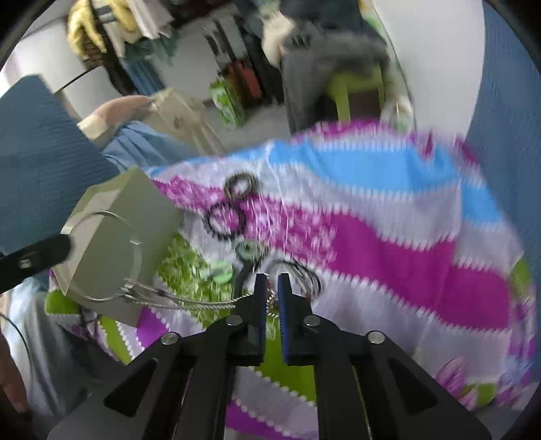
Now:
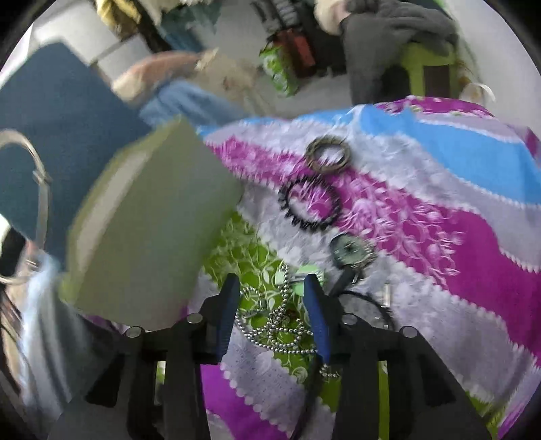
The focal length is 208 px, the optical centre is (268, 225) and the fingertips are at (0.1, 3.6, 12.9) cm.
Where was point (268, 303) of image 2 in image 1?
[194, 289]
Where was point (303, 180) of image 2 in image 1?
[221, 206]
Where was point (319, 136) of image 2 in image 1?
[236, 171]
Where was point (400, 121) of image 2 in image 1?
[299, 151]
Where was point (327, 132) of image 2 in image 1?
[241, 167]
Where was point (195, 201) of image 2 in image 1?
[149, 226]
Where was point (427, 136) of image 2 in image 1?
[319, 160]
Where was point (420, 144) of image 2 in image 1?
[309, 168]
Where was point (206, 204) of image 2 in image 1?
[156, 228]
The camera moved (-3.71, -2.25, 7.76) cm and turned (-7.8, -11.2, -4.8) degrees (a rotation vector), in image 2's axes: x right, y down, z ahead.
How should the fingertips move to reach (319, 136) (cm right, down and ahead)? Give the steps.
In image 1: (236, 171)
Lens distortion: too large to triangulate
Depth ≈ 20.9 cm
Right of the camera ≈ 5.6 cm
Down from the camera ≈ -9.8 cm
Offset = (right, down, depth) - fingertips = (5.6, -9.8, 20.9) - (0.1, 3.6, 12.9) = (5.5, -13.4, 8.0) cm
If I closed now, would that point be between the fingertips? no
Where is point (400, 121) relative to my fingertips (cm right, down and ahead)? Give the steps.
In image 1: (299, 151)
Lens distortion: too large to triangulate
Depth ≈ 16.6 cm
Right of the camera ≈ 13.9 cm
Down from the camera ≈ -11.0 cm
Offset = (right, down, depth) - fingertips = (13.9, -11.0, 16.6) - (0.1, 3.6, 12.9) = (13.8, -14.6, 3.7) cm
If I closed now, would that point be between the fingertips? no
